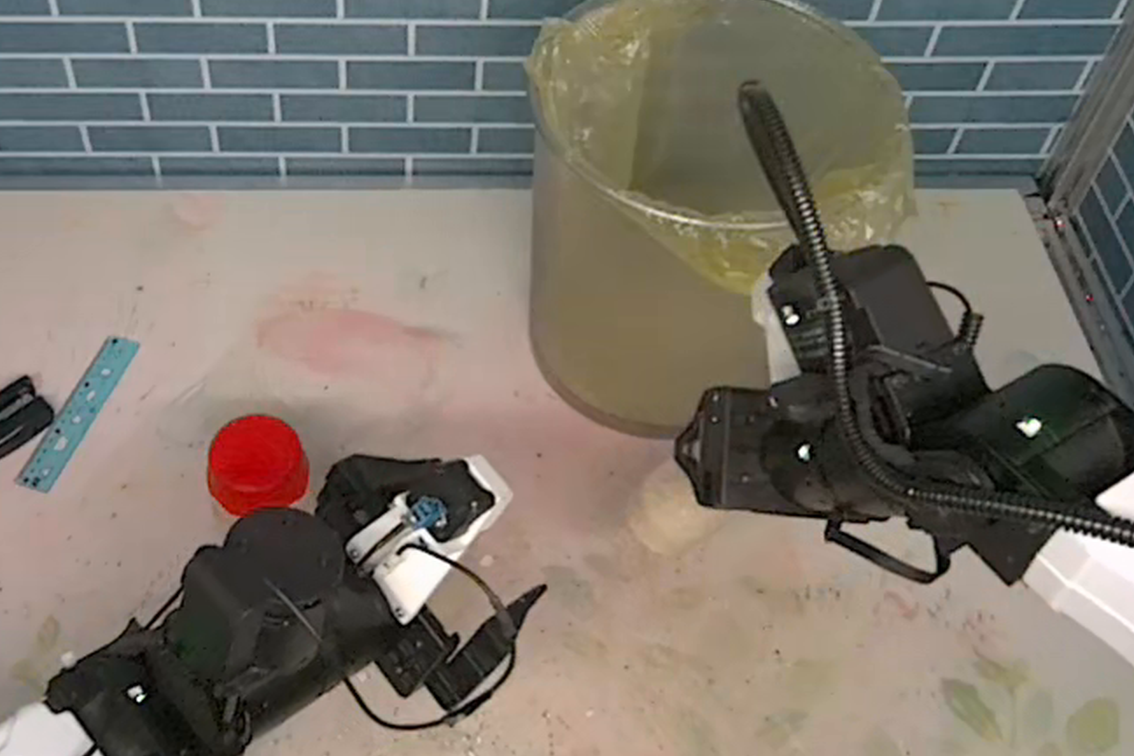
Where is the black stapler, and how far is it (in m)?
(7, 419), 1.030 m
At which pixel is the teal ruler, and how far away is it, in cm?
(86, 405), 107.4 cm
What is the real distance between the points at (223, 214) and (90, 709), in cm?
69.3
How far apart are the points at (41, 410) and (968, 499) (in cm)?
74.2
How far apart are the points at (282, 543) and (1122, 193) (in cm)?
95.6
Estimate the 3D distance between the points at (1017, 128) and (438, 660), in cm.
86.9
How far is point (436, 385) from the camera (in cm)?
109.4
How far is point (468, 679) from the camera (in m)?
0.695
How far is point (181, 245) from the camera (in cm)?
119.5
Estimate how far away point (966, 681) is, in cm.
92.9
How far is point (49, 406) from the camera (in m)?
1.057
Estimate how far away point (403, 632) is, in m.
0.690
